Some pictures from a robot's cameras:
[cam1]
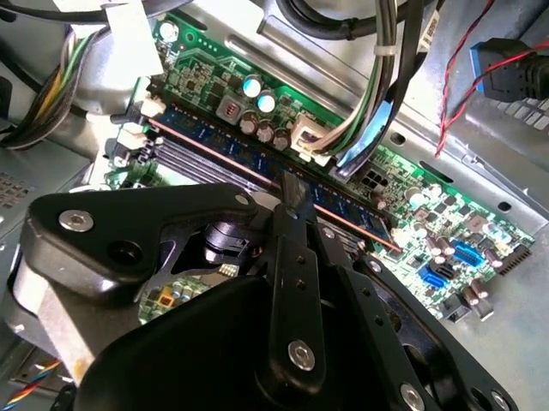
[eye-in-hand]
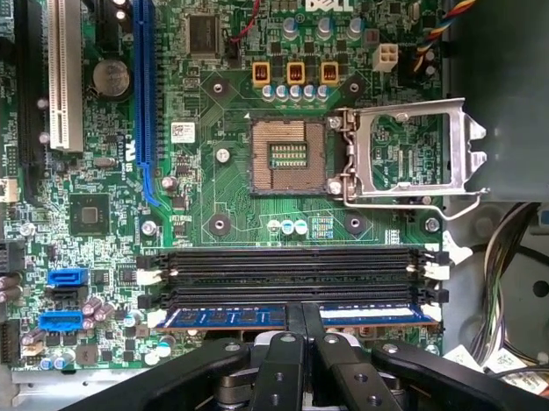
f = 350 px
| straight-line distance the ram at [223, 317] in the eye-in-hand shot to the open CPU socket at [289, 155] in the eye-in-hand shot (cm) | 9.3 |
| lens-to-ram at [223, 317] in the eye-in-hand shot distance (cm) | 17.8 |
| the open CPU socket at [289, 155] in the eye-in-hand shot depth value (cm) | 19.1 |
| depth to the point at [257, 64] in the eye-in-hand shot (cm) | 18.4 |
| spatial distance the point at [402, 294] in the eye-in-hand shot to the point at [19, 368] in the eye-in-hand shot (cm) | 21.7 |
